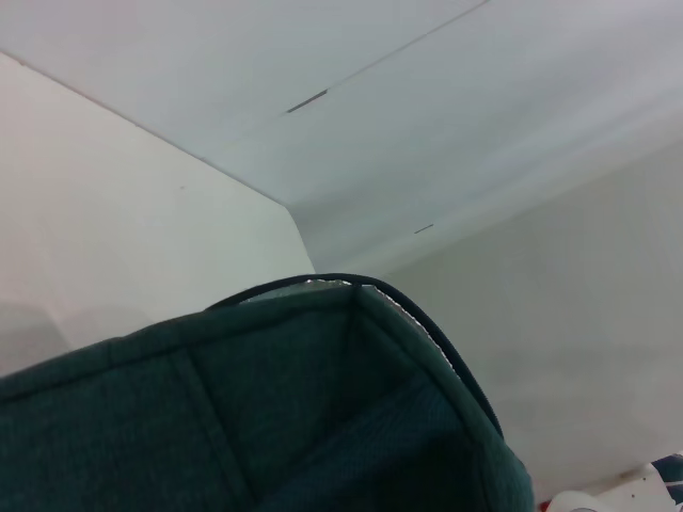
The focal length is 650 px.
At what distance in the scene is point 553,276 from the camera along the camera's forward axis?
1.377 m

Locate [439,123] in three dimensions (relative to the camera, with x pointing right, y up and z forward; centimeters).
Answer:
(12.3, 16.0, 76.8)

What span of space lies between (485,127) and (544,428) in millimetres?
776

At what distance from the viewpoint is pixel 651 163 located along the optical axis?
1351 mm

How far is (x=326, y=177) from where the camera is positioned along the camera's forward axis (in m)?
0.806

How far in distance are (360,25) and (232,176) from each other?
0.249 metres

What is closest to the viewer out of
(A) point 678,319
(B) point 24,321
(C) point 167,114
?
(B) point 24,321

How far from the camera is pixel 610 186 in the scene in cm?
136.6

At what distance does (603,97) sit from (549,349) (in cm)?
63.1

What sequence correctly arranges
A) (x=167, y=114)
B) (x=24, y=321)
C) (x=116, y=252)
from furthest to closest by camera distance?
(x=167, y=114) → (x=116, y=252) → (x=24, y=321)

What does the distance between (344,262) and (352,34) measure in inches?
29.97

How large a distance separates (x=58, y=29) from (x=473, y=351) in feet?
3.773

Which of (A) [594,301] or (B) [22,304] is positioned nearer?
(B) [22,304]

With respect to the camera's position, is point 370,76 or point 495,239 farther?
point 495,239

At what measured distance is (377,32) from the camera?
53.3cm

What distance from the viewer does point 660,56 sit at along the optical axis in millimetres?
829

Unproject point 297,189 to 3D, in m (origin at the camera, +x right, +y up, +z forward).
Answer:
(-0.047, 0.087, 0.810)

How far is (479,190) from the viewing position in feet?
3.674

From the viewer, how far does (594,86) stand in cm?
84.7

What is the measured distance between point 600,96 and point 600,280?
1.879 ft

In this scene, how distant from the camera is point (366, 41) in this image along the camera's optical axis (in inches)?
21.26

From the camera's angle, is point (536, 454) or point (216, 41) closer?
point (216, 41)

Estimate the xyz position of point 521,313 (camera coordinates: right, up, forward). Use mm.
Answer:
(396, -115, 1385)
